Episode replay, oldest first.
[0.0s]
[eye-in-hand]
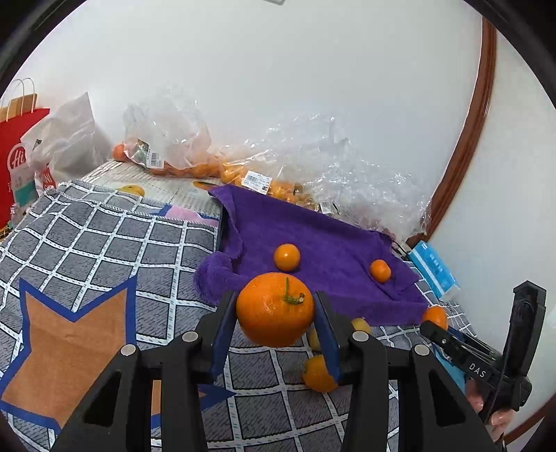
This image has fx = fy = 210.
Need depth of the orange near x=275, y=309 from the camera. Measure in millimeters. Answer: 98 mm
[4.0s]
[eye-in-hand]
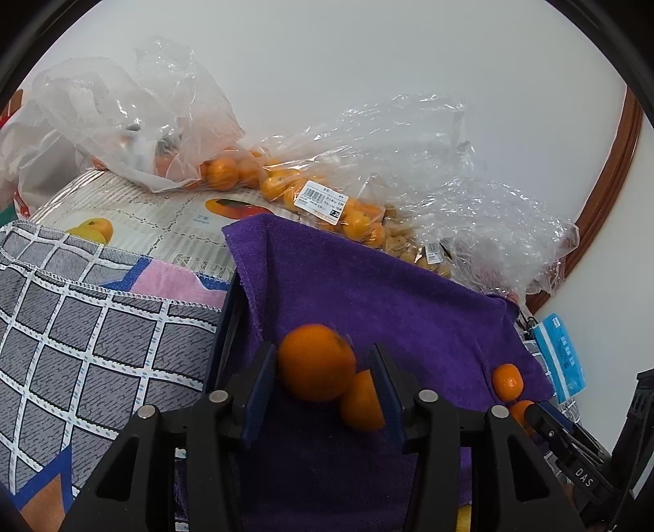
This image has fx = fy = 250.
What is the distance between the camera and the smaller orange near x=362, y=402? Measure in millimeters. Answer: 120 mm
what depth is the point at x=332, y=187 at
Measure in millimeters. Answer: 285 mm
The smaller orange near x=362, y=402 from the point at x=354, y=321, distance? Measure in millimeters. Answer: 84 mm
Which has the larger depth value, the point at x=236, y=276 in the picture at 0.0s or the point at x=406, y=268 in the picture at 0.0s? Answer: the point at x=406, y=268 in the picture at 0.0s
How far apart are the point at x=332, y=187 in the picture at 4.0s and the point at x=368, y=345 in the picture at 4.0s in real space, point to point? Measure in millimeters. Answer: 192 mm
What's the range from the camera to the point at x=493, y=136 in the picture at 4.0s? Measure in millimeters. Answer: 301 mm
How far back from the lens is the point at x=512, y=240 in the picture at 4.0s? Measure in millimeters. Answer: 271 mm
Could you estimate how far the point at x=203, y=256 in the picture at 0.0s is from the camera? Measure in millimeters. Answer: 222 mm
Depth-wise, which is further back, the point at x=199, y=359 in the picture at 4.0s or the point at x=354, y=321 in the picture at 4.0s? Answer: the point at x=354, y=321 in the picture at 4.0s
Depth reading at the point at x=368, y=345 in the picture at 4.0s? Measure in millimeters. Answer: 185 mm
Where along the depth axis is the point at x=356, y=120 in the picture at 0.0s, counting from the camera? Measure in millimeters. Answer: 468 mm
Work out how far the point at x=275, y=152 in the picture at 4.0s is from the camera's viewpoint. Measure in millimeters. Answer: 285 mm
